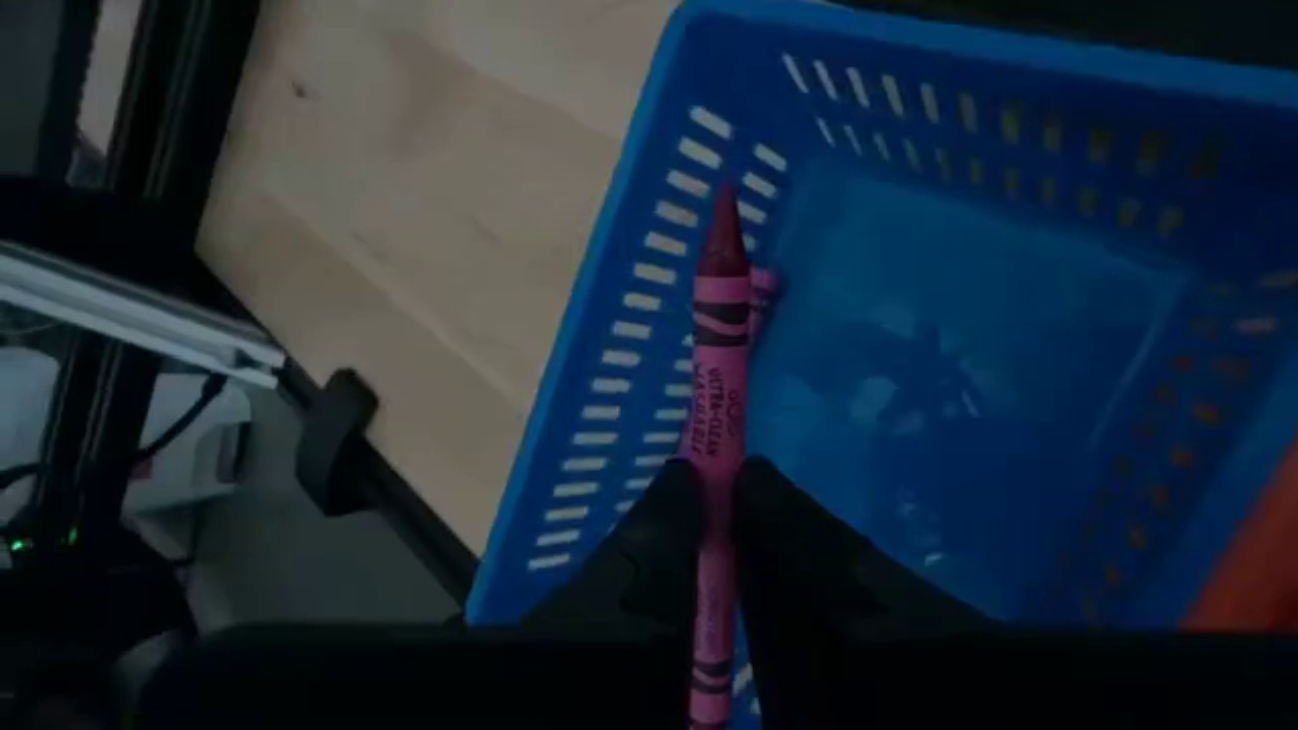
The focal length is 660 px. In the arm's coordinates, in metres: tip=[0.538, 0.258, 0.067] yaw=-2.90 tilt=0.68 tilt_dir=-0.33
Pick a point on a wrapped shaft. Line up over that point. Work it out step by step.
Wrapped shaft: pixel (708, 465)
Spot straight below the gripper: (851, 439)
Gap right in the picture: about 0.005 m (as if seen from straight overhead; perspective puts the point's pixel left of the landing spot)
Gap up in the picture: about 0.004 m
Picture right, in the arm's axes = (cos(yaw), sin(yaw)) = (cos(-2.90), sin(-2.90)) = (-0.971, -0.239)
Picture up, in the arm's axes = (-sin(yaw), cos(yaw)) = (0.239, -0.971)
Move = gap right * picture right + gap up * picture up = 0.005 * (-0.971, -0.239) + 0.004 * (0.239, -0.971) = (-0.004, -0.005) m
Goal = tip + move = (0.538, 0.258) + (-0.004, -0.005) = (0.534, 0.253) m
Distance to move = sqrt((-0.004)^2 + (-0.005)^2) = 0.006 m
Lined up before the move (within 0.02 m)? 0.006 < 0.02, so yes
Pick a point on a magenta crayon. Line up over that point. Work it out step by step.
Magenta crayon: pixel (723, 347)
Spot straight below the gripper: (851, 439)
Gap right in the picture: about 0.008 m (as if seen from straight overhead; perspective puts the point's pixel left of the landing spot)
Gap up in the picture: about 0.022 m
Picture right, in the arm's axes = (cos(yaw), sin(yaw)) = (cos(-2.90), sin(-2.90)) = (-0.971, -0.239)
Picture up, in the arm's axes = (-sin(yaw), cos(yaw)) = (0.239, -0.971)
Move = gap right * picture right + gap up * picture up = 0.008 * (-0.971, -0.239) + 0.022 * (0.239, -0.971) = (-0.003, -0.023) m
Goal = tip + move = (0.538, 0.258) + (-0.003, -0.023) = (0.535, 0.235) m
Distance to move = sqrt((-0.003)^2 + (-0.023)^2) = 0.023 m
Lined up before the move (within 0.02 m)? 0.023 >= 0.02, so no
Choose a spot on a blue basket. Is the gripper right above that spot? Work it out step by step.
Blue basket: pixel (974, 347)
Spot straight below the gripper: (851, 439)
Gap right in the picture: about 0.028 m
Gap up in the picture: about 0.022 m
Picture right, in the arm's axes = (cos(yaw), sin(yaw)) = (cos(-2.90), sin(-2.90)) = (-0.971, -0.239)
Picture up, in the arm's axes = (-sin(yaw), cos(yaw)) = (0.239, -0.971)
Move = gap right * picture right + gap up * picture up = 0.028 * (-0.971, -0.239) + 0.022 * (0.239, -0.971) = (-0.022, -0.028) m
Goal = tip + move = (0.538, 0.258) + (-0.022, -0.028) = (0.516, 0.230) m
Distance to move = sqrt((-0.022)^2 + (-0.028)^2) = 0.036 m
Lined up (within 0.02 m)? 0.036 >= 0.02, so no
